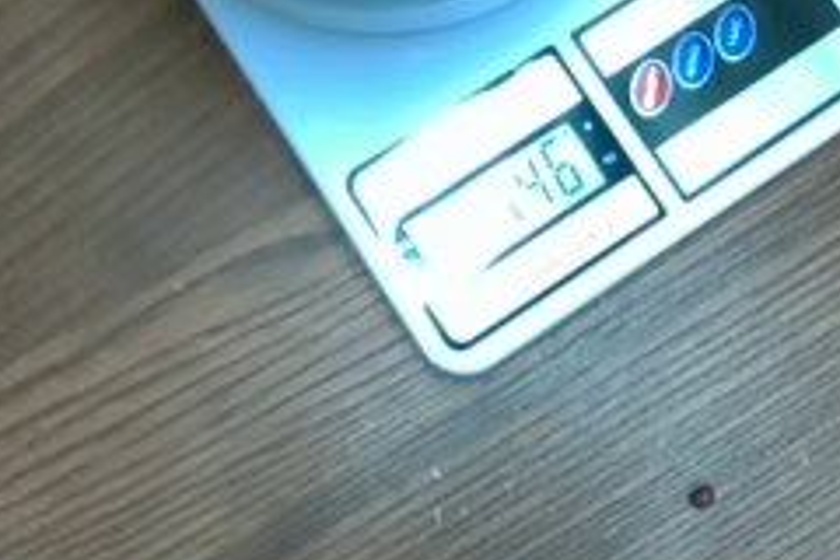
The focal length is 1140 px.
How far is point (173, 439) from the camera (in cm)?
30.3
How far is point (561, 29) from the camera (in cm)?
31.2
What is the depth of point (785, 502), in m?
0.301
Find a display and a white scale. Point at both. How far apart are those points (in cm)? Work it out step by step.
Display: at (519, 194), depth ≈ 30.5 cm
White scale: at (537, 117), depth ≈ 30.8 cm
Gap across the image ≈ 2.1 cm
Depth gap = 30.8 - 30.5 = 0.3 cm
Total distance = sqrt(gap across the image^2 + depth gap^2) = sqrt(2.1^2 + 0.3^2) = 2.1 cm
